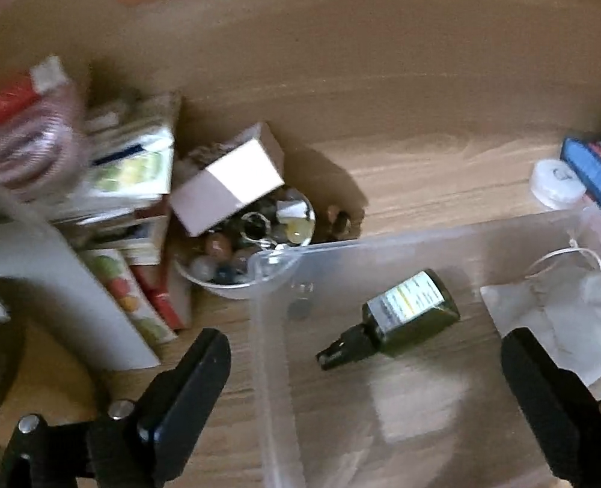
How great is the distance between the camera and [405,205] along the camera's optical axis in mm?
344

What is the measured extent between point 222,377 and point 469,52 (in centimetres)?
27.7

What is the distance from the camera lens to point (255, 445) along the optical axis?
21.4 cm

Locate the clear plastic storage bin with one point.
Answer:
(270, 385)

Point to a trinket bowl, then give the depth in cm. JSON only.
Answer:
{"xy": [246, 259], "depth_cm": 24.0}

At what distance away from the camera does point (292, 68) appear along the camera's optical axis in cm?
24.1

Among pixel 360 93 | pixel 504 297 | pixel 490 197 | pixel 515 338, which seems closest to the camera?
pixel 515 338

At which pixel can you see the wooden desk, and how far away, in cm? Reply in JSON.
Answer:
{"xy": [427, 168], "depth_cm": 31.9}

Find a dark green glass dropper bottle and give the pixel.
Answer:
(396, 319)

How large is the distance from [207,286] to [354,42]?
19.5 centimetres

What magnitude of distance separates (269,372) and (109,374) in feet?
0.512

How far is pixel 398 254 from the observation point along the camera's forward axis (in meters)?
0.222

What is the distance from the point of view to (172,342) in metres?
0.270

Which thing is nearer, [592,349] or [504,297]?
[592,349]

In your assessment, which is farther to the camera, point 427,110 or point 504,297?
point 427,110

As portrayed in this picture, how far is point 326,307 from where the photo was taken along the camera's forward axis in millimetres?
274

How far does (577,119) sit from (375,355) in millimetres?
311

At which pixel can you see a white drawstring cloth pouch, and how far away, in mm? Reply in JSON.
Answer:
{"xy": [577, 319], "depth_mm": 178}

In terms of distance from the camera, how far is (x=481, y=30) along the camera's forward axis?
0.727 feet

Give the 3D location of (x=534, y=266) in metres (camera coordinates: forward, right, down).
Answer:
(0.239, 0.176, 0.018)

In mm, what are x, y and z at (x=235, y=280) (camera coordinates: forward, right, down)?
(240, -43, 24)

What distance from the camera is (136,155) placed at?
19.3 cm
